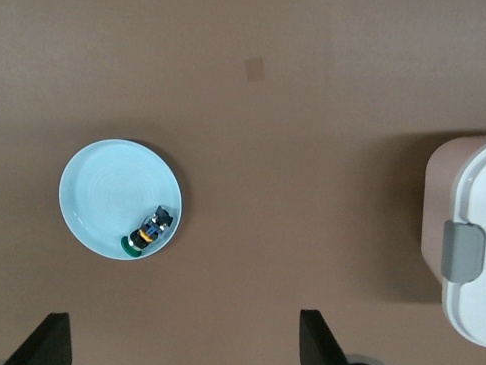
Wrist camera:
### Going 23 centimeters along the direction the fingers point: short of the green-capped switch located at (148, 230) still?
Yes

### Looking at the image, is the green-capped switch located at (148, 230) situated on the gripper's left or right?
Looks like left.

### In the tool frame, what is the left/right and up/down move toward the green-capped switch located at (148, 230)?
The gripper should go 8.0 centimeters left and 5.5 centimeters down.

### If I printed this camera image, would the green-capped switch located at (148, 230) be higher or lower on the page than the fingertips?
In the camera image, the green-capped switch located at (148, 230) appears higher than the fingertips.

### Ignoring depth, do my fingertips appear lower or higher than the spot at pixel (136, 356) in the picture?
The fingertips are higher in the picture.

